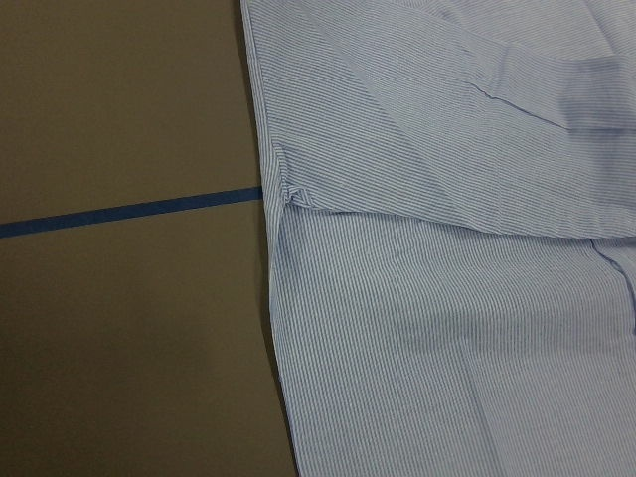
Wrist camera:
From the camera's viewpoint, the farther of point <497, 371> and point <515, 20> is point <515, 20>.
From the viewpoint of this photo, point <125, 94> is 34.7 cm away.
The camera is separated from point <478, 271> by 33.9 cm.
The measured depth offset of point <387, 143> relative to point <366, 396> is 5.0 cm.
